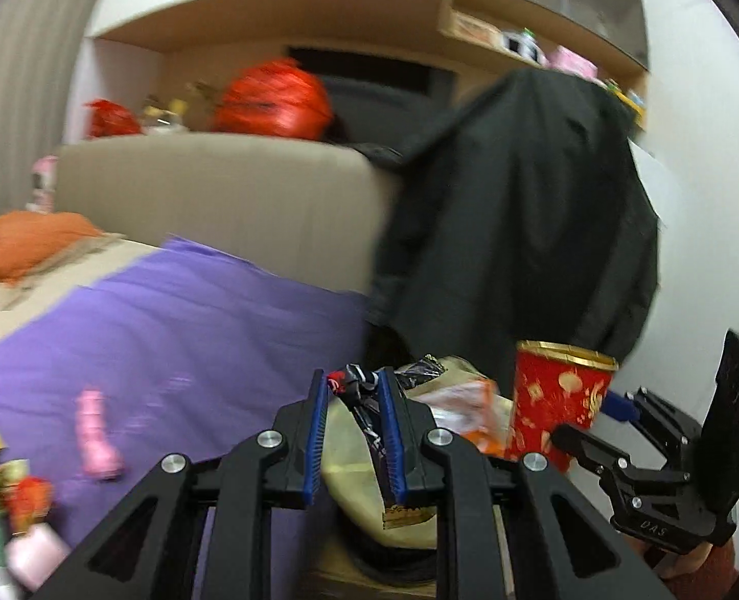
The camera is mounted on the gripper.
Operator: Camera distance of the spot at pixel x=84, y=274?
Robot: About 516 mm.
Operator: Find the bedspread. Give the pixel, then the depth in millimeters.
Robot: x=160, y=346, 403 mm
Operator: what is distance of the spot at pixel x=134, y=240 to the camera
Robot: Depth: 776 mm.
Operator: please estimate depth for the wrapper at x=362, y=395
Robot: Estimated at 128 mm.
